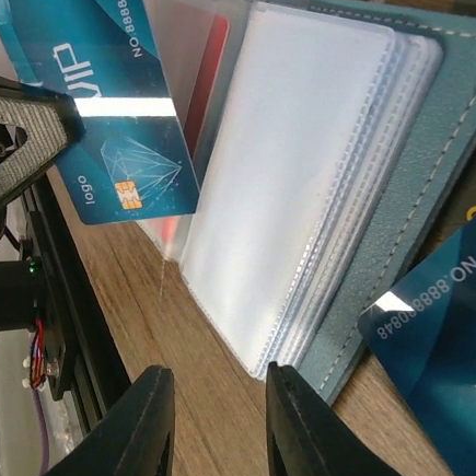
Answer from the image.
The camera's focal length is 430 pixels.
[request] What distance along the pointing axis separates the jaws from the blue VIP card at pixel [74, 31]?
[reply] About 6.9 cm
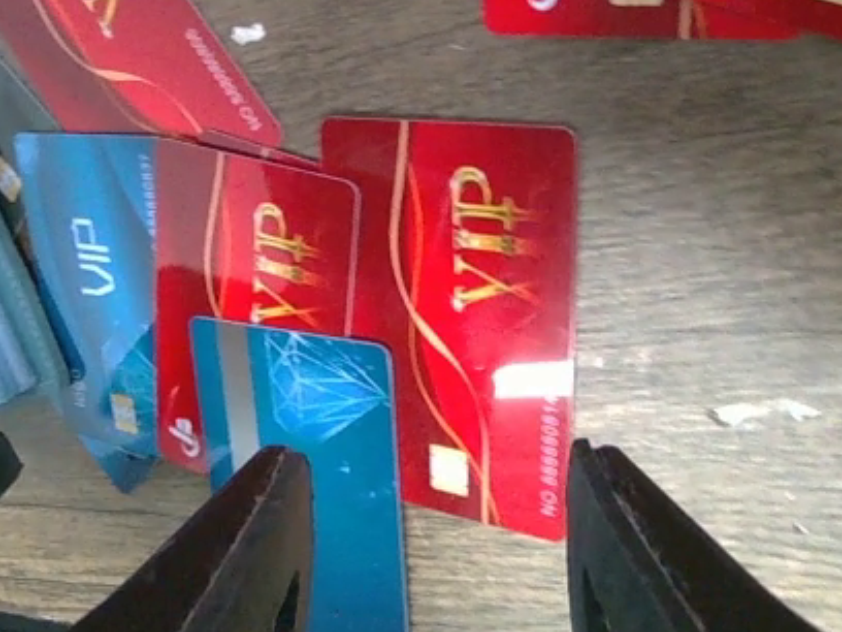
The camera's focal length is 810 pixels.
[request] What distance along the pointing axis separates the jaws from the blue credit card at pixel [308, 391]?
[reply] About 7.6 cm
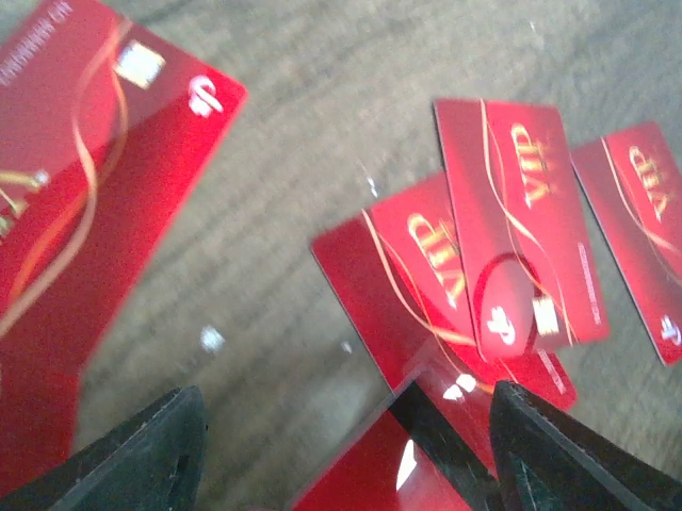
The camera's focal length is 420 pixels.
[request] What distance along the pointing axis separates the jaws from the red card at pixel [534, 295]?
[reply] About 4.7 cm
